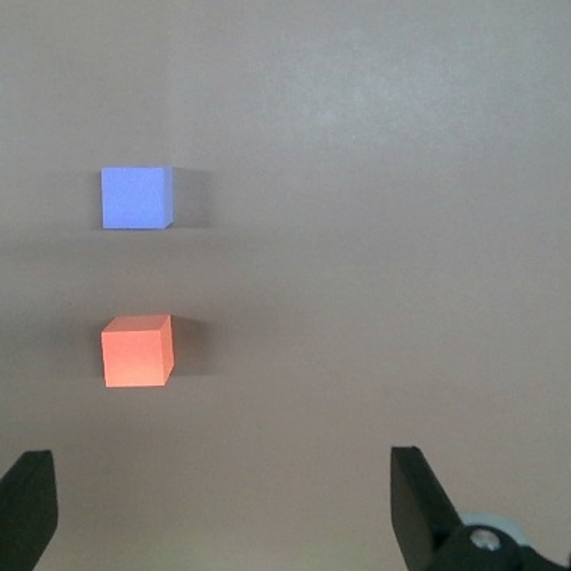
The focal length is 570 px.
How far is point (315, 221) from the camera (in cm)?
61.8
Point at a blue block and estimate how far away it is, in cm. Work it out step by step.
Pixel: (134, 193)
Endpoints: (137, 168), (137, 228)
Size in pixels = 228 − 168 = 60 px
Physical size ≈ 5.8 cm
Distance = focal length × physical size / size in pixels = 570 × 5.8 / 60 = 55.1 cm
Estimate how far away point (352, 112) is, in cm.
59.6
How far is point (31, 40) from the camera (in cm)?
58.8
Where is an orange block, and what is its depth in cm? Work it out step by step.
Pixel: (137, 340)
Endpoints: (102, 350), (172, 350)
Size in pixels = 172 − 102 = 70 px
Physical size ≈ 7.3 cm
Distance = focal length × physical size / size in pixels = 570 × 7.3 / 70 = 59.4 cm
